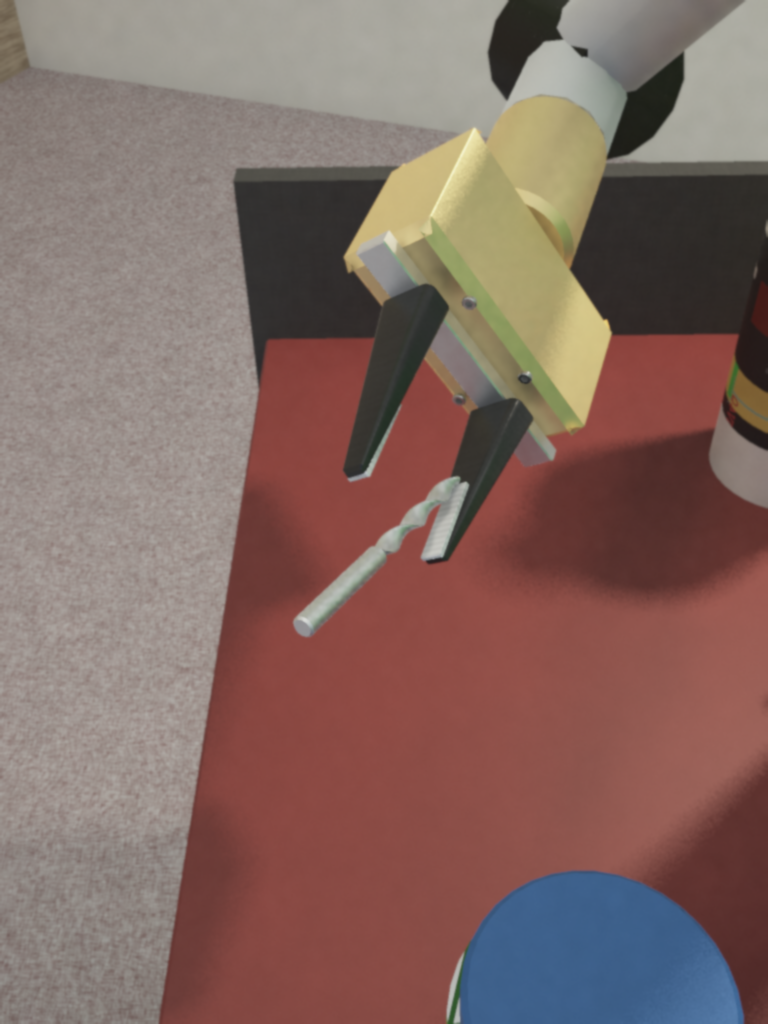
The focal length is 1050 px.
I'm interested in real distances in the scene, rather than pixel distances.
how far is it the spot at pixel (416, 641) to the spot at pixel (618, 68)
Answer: 29.0 cm.
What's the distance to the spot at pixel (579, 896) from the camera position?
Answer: 32.4 cm.
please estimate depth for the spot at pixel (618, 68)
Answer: 42.7 cm.
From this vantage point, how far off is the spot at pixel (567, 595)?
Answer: 57.5 cm.
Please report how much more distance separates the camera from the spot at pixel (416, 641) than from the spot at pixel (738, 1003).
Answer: 25.3 cm.
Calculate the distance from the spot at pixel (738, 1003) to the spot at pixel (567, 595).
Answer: 29.1 cm.
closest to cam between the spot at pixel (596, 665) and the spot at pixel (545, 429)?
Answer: The spot at pixel (545, 429).
